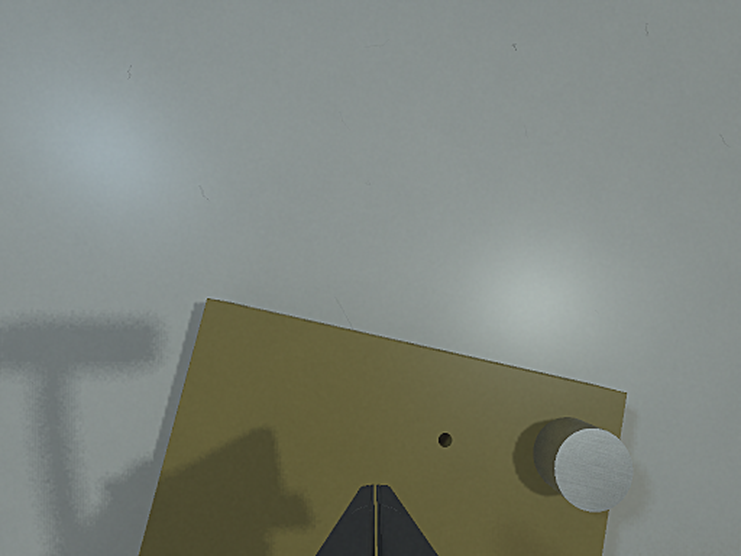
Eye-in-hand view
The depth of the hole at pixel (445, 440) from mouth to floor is 14 mm.
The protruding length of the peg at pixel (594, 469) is 22 mm.
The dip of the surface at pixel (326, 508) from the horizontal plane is 0°.
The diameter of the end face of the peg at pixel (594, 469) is 35 mm.
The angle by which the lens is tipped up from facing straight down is 6°.
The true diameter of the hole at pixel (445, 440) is 7 mm.
